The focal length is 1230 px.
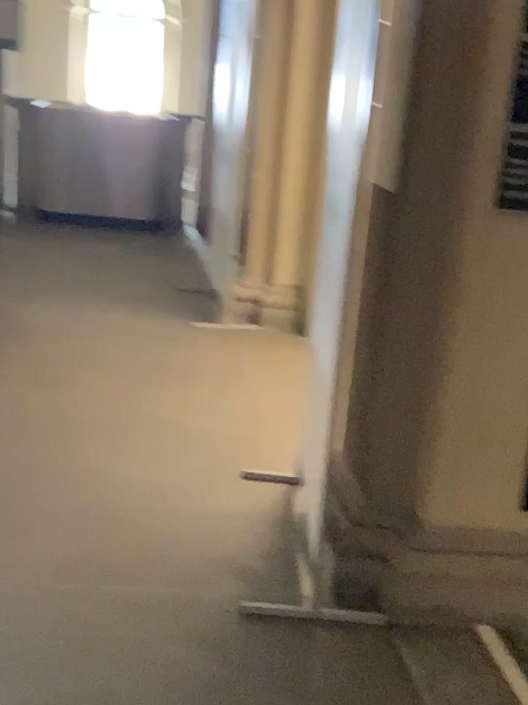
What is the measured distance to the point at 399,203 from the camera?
3565 millimetres

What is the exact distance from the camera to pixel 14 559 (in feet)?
12.1

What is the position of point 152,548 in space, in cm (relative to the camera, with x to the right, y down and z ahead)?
(-35, 62, 387)

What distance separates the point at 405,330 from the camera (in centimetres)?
360

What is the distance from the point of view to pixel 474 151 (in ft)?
10.9

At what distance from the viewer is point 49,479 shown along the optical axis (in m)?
4.40

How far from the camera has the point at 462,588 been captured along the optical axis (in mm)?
3499

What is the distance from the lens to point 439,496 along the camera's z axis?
3561mm

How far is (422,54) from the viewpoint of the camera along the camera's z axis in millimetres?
3431

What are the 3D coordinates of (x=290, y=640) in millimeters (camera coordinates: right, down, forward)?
(72, 787, 3312)

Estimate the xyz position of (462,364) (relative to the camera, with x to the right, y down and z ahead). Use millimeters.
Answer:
(557, 34, 3455)

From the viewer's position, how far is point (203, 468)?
186 inches
